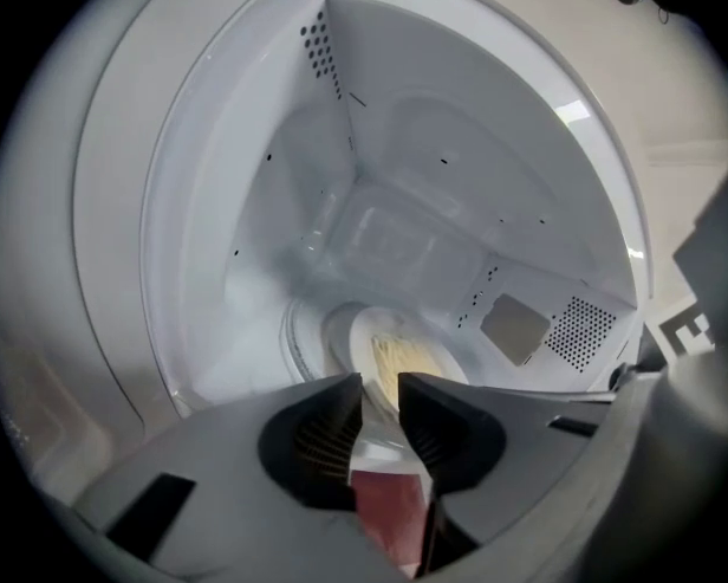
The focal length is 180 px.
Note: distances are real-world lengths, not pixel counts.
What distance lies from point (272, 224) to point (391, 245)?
19.9cm

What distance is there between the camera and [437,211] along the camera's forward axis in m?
0.245

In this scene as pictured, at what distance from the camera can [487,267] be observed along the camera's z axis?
284 millimetres

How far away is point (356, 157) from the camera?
16.9 centimetres

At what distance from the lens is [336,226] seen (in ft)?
0.887

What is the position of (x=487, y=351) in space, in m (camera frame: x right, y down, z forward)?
(0.177, 0.089, 0.218)

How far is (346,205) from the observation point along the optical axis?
260mm

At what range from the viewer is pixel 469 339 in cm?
26.5

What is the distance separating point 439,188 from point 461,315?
231 mm

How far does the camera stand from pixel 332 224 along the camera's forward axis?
259mm

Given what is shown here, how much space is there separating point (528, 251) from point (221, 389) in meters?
0.327

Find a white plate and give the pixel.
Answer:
(369,334)

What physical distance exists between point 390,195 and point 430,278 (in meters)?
0.158

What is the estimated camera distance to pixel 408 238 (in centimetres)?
28.2

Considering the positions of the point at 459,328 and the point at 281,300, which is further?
the point at 459,328

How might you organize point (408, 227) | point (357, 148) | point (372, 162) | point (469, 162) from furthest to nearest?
point (408, 227) → point (372, 162) → point (357, 148) → point (469, 162)

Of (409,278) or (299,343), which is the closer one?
(299,343)

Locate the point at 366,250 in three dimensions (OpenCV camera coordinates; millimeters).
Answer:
(5, -69, 291)
